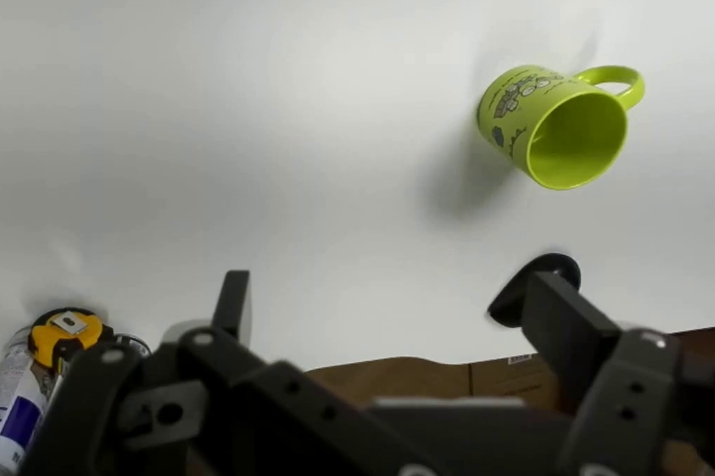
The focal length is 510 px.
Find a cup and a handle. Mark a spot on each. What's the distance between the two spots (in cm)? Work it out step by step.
Cup: pixel (557, 139), depth ≈ 49.0 cm
Handle: pixel (607, 73), depth ≈ 45.8 cm
Offset in the image plane ≈ 6.0 cm
Depth offset = 49.0 − 45.8 = 3.2 cm
Straight-line distance = √(offset in the image plane² + depth offset²) = √(6.0² + 3.2²) = 6.8 cm
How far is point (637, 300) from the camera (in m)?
0.655
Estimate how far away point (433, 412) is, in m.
0.095
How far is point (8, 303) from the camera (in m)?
0.542
